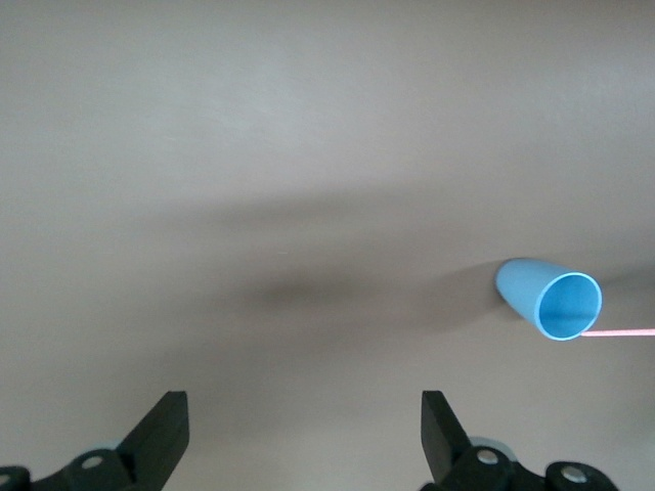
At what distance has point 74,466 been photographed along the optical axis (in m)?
0.101

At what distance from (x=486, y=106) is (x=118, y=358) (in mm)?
536

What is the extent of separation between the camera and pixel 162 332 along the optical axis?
18.96 inches

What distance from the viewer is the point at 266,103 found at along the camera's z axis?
1.400 feet

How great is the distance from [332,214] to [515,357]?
34.3cm

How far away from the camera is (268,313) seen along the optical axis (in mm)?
494

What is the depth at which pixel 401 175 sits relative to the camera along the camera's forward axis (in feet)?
1.541

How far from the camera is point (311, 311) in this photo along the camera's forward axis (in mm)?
502

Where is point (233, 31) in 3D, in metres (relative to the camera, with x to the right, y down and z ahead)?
(-0.099, -0.224, 0.404)

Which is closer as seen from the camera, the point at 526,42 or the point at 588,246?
the point at 526,42

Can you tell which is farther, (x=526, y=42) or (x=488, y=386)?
(x=488, y=386)

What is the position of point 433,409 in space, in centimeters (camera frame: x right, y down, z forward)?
(3.5, 5.4, 13.3)

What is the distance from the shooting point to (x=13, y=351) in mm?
462

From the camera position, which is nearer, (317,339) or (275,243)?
(275,243)

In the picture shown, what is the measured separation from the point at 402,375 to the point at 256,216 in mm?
296

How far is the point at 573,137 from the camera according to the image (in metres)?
0.487

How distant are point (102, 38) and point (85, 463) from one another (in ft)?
1.390
